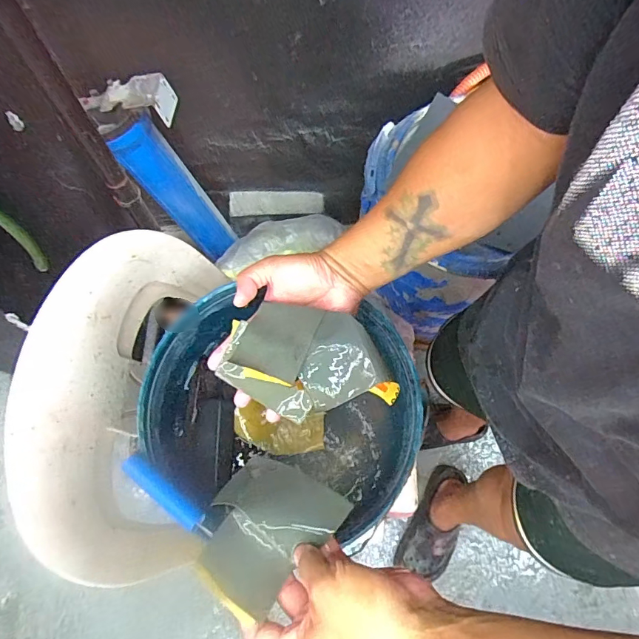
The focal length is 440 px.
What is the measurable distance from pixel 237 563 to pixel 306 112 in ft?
3.034

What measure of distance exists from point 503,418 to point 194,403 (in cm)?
37.5

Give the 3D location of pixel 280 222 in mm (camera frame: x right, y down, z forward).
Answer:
(-103, -255, 1165)

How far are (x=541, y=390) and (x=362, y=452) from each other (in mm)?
255

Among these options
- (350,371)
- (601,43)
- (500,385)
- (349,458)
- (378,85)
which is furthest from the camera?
(378,85)

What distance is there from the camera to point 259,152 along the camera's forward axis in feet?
3.639

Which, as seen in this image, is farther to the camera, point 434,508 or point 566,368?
point 434,508

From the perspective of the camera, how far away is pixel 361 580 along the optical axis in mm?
297

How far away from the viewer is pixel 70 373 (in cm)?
45.1

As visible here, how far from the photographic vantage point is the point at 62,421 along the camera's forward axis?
435mm

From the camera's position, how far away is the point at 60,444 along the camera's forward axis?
0.427 metres

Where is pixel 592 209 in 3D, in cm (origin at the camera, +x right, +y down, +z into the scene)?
(14.8, -5.9, 23.8)

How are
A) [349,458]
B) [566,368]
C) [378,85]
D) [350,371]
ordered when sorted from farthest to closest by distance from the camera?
[378,85] → [349,458] → [350,371] → [566,368]

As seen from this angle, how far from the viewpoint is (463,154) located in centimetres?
36.3

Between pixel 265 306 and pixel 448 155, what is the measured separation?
22.5 cm

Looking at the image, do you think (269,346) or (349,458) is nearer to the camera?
(269,346)

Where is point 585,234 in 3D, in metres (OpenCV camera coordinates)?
(0.151, -0.048, 0.250)

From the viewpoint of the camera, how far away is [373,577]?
0.986ft

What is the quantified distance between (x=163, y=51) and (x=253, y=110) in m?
0.211

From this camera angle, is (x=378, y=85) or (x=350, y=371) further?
(x=378, y=85)

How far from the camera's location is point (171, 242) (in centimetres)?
55.1

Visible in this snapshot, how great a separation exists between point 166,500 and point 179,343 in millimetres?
183

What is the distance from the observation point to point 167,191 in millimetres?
1072
